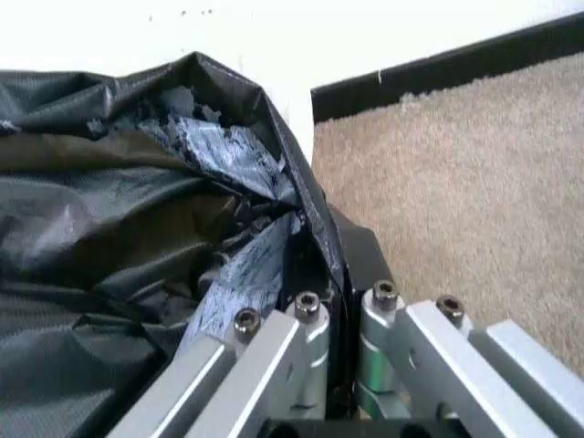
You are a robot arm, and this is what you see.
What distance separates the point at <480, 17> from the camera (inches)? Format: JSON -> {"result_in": 16}
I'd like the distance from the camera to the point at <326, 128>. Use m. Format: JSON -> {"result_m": 0.51}
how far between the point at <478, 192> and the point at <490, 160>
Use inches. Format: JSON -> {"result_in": 2}
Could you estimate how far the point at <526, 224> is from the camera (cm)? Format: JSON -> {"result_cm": 35}
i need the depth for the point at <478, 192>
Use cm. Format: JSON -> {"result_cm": 38}
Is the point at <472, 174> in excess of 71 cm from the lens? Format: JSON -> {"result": false}
